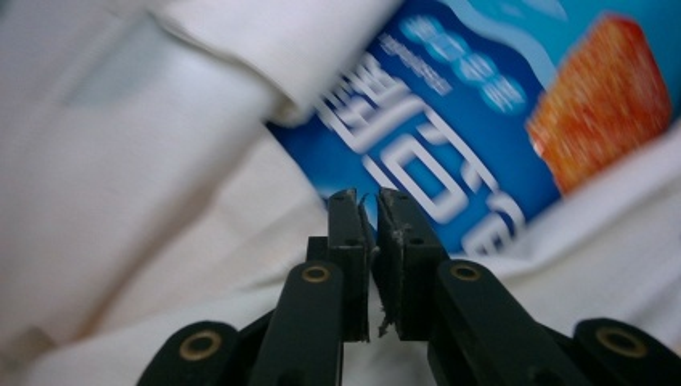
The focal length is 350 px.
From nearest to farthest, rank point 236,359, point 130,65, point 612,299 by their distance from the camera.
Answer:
point 236,359
point 612,299
point 130,65

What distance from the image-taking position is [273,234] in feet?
0.372

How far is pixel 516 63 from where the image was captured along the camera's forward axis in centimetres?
14.2

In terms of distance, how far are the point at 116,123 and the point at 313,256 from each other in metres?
0.087

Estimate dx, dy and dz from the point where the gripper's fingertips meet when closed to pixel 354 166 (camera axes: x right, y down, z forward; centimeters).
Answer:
(-0.4, -1.8, 2.0)

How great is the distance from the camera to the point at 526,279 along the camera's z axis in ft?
0.351

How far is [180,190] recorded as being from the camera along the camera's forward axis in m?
0.114

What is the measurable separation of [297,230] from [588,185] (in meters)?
0.115

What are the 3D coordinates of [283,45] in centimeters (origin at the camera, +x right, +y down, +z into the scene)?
(-1.9, -5.0, 11.7)

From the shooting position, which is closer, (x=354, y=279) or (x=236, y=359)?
(x=236, y=359)

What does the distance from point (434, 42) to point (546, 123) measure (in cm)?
5.7

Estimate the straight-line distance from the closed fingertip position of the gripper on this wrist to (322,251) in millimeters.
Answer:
32

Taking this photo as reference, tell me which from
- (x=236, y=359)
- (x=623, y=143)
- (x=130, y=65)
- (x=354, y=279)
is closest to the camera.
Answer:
(x=236, y=359)

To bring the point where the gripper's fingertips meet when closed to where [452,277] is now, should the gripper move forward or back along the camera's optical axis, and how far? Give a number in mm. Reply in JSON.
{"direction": "back", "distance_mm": 45}

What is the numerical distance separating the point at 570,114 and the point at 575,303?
0.079 metres

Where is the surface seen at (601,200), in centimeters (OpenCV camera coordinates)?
(9.8, 0.3, 12.9)

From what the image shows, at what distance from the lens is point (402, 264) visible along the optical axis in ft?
0.248

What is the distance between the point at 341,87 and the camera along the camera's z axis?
5.59 inches

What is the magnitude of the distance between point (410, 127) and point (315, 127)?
37mm

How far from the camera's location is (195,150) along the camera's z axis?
0.375ft

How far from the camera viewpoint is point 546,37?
14.6 cm

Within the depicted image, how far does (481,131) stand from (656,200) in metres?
0.066

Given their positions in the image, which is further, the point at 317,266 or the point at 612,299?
the point at 612,299

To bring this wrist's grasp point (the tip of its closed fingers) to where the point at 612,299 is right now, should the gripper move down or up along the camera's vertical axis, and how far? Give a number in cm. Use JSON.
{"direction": "down", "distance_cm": 2.4}

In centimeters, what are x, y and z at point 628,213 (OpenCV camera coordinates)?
(10.3, 0.7, 12.3)

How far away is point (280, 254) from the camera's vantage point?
0.103 meters

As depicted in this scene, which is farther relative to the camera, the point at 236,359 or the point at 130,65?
the point at 130,65
